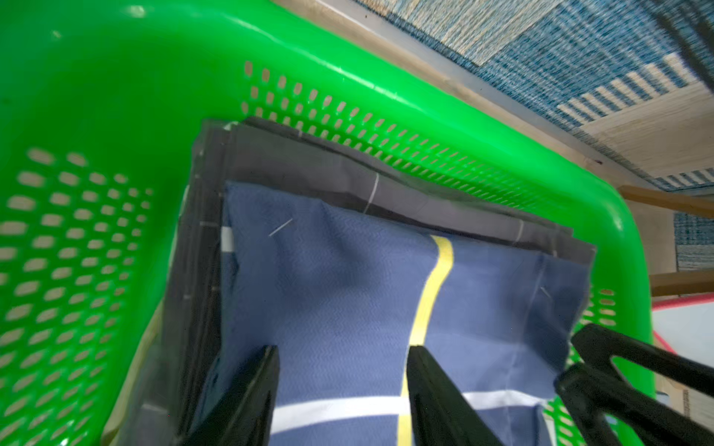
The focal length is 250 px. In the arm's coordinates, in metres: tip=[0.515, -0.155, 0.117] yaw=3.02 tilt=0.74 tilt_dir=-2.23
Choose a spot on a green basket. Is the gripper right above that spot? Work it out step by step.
Green basket: pixel (117, 73)
Where the gripper would land: (342, 354)
Offset right in the picture ≈ -0.081 m
Offset up in the picture ≈ 0.096 m
Picture right, in the arm's axes = (cos(yaw), sin(yaw)) = (cos(3.02), sin(3.02)) = (-0.993, 0.121)
Picture up, in the arm's axes = (-sin(yaw), cos(yaw)) = (-0.121, -0.993)
Move = offset right × picture right + offset up × picture up = -0.081 × (-0.993, 0.121) + 0.096 × (-0.121, -0.993) = (0.069, -0.105) m
Goal = tip + move = (0.515, -0.155) + (0.069, -0.105) = (0.584, -0.260) m
Length of the move = √(0.069² + (-0.105)²) = 0.126 m
Lined up (within 0.02 m)? 0.126 ≥ 0.02, so no
